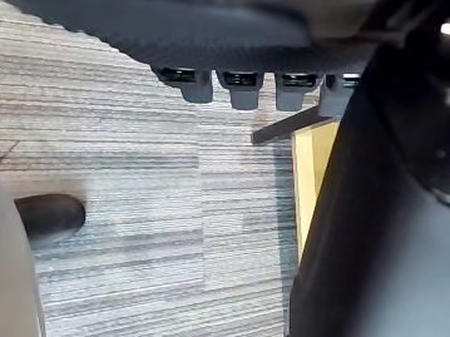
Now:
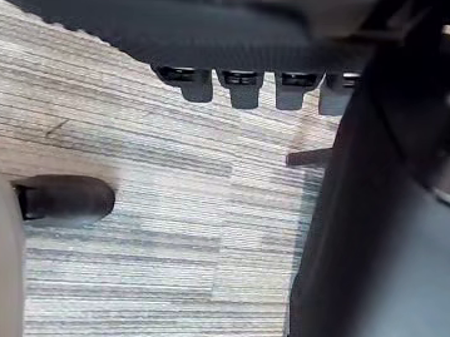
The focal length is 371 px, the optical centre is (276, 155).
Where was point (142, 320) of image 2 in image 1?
[140, 323]
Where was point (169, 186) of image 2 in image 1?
[138, 187]
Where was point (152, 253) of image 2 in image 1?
[135, 257]
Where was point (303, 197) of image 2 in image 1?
[276, 172]
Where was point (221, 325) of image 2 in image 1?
[220, 312]
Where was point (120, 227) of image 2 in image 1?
[97, 237]
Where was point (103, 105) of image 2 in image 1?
[51, 120]
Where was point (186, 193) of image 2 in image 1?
[157, 191]
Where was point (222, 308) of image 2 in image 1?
[218, 296]
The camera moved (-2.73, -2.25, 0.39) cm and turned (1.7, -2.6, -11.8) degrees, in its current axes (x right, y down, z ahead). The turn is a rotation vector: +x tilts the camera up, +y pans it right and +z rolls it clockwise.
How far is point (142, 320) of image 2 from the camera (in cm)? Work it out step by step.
Match in image 1: (140, 323)
Lens distortion: small
Corrected for the turn = (140, 323) rotated by (-1.7, 2.6, 11.8) degrees = (125, 304)
Parallax in x = 125 − 142 = -17 px
Pixels from centre = 125 − 276 = -151 px
Depth = (focal length × move right − pixels from centre × move ahead) ÷ parallax = (371 × (-2.73) − (-151) × 0.39) ÷ (-17) = (-1012.83 − (-58.89)) ÷ (-17) = -953.94 ÷ (-17) = 56.1 cm
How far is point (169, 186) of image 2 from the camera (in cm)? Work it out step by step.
Match in image 1: (138, 187)
Lens distortion: small
Corrected for the turn = (138, 187) rotated by (-1.7, 2.6, 11.8) degrees = (152, 171)
Parallax in x = 152 − 169 = -17 px
Pixels from centre = 152 − 276 = -124 px
Depth = (focal length × move right − pixels from centre × move ahead) ÷ parallax = (371 × (-2.73) − (-124) × 0.39) ÷ (-17) = (-1012.83 − (-48.36)) ÷ (-17) = -964.47 ÷ (-17) = 56.7 cm
